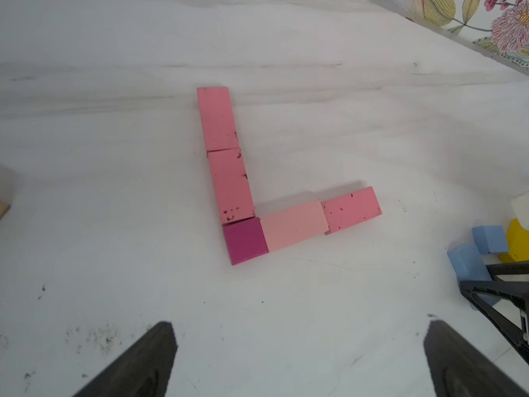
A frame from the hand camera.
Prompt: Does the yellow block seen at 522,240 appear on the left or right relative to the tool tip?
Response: Right

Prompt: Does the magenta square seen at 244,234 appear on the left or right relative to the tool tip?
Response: Left

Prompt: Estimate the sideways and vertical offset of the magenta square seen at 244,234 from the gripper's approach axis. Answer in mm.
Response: Left 47 mm and down 41 mm

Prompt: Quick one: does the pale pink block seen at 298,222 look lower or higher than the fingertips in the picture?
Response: Higher

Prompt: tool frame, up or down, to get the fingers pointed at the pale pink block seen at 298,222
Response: Down

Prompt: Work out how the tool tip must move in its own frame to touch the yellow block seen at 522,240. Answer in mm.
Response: Right 258 mm, down 101 mm and forward 186 mm

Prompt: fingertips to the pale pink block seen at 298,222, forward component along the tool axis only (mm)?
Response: 133 mm

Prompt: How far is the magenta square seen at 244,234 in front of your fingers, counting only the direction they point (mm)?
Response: 114 mm

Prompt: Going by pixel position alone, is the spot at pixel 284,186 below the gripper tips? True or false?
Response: False

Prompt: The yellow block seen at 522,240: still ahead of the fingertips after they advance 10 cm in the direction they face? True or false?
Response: True

